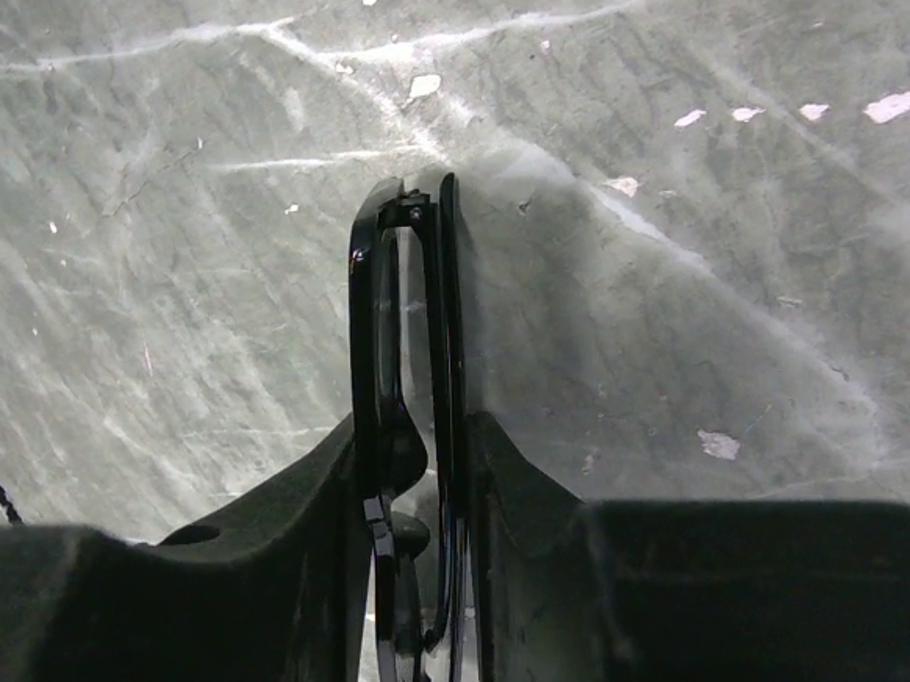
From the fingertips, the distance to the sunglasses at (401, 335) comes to 0.022 m.
